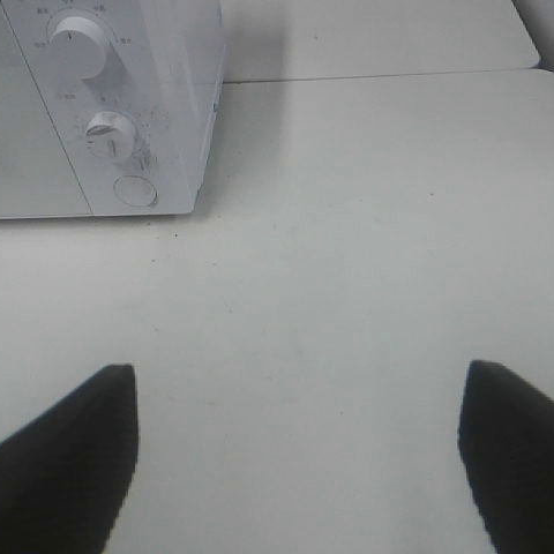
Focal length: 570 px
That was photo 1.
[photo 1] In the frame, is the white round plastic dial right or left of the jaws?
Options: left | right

left

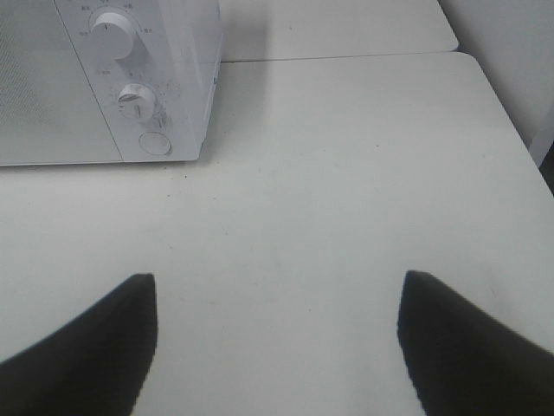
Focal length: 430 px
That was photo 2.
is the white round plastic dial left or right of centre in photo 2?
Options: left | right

left

